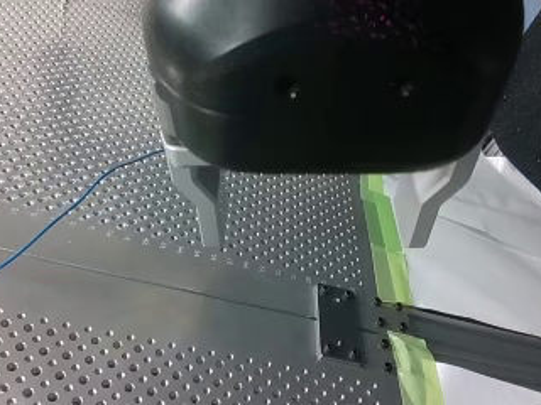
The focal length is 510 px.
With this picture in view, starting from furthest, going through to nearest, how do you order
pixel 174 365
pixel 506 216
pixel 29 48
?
1. pixel 506 216
2. pixel 29 48
3. pixel 174 365

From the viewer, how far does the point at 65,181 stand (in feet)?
2.011

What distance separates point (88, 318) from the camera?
0.496 meters

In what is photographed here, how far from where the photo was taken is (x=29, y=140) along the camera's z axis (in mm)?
641

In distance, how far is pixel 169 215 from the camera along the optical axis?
2.065 ft

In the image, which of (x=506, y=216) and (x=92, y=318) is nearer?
(x=92, y=318)

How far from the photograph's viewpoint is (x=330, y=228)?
712 millimetres

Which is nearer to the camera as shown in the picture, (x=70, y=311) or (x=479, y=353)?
(x=70, y=311)

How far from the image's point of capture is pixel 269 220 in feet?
2.239

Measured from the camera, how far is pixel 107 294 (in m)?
0.521

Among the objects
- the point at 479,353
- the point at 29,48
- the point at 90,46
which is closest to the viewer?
the point at 479,353

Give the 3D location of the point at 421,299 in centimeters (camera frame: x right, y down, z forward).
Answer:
(19.8, 12.8, 67.0)

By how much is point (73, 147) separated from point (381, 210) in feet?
1.457

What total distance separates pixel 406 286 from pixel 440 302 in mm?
50

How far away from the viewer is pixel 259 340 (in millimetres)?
542

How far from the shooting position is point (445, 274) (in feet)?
2.379

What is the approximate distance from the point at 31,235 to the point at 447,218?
0.608 metres

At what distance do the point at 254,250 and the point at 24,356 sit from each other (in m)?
0.280

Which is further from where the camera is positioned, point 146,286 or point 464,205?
point 464,205

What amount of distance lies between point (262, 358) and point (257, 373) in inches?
0.68

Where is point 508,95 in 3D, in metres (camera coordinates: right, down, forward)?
(0.490, -0.221, 1.069)

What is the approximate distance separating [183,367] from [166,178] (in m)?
0.271

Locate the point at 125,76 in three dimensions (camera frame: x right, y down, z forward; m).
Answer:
(-0.224, -0.195, 0.806)
